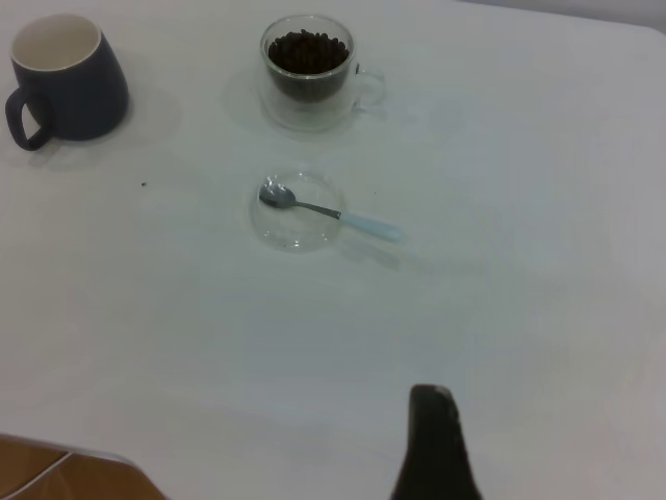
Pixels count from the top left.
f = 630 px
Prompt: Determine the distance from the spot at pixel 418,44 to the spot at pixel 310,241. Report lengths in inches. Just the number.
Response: 11.1

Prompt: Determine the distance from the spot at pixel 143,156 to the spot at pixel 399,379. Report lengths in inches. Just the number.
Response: 12.6

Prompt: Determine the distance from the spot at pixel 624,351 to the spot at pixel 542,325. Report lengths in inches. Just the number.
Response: 2.5

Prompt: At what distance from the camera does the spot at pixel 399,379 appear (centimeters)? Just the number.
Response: 48.9

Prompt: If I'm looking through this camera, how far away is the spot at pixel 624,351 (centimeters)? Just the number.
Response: 50.4

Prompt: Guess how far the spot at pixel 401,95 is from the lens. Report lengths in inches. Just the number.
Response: 25.7

